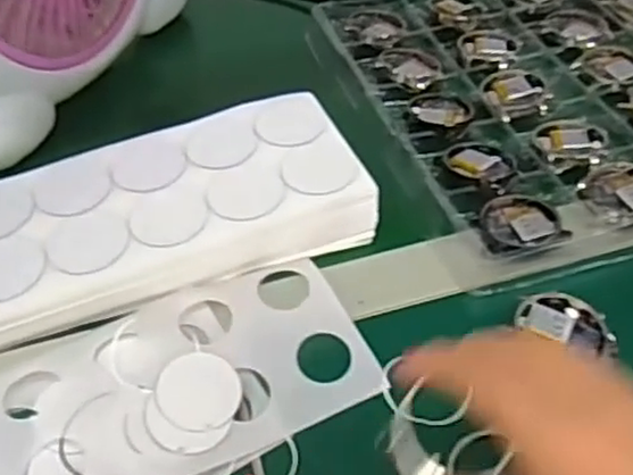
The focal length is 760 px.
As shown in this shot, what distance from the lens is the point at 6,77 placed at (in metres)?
0.493

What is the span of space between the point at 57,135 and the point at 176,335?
219 millimetres

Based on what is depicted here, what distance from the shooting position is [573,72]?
549mm

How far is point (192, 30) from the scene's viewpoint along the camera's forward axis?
65.6 cm

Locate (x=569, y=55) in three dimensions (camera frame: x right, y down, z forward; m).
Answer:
(0.187, -0.135, 0.562)

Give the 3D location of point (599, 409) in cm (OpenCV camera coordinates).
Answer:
(9.2, 5.6, 25.5)

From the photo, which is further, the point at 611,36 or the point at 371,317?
the point at 611,36

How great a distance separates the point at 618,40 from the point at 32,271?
450 millimetres

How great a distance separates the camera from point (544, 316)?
39.4 cm

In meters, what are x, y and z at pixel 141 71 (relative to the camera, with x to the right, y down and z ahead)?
(-0.144, -0.137, 0.615)

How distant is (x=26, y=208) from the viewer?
1.433 ft

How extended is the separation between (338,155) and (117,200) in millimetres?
133

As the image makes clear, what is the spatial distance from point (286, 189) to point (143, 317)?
0.109 m

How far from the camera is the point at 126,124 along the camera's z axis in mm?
581

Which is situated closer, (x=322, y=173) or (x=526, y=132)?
(x=322, y=173)

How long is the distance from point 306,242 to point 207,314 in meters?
0.071

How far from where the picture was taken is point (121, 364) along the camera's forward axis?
15.05 inches

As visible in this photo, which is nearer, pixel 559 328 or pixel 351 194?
pixel 559 328

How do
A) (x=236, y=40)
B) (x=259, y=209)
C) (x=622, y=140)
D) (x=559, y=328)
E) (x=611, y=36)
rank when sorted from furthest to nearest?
(x=236, y=40) → (x=611, y=36) → (x=622, y=140) → (x=259, y=209) → (x=559, y=328)

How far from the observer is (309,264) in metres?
0.434

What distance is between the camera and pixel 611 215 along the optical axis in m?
0.446

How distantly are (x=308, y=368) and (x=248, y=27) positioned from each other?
38.8 centimetres

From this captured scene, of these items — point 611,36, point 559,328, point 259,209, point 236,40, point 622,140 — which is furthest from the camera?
point 236,40
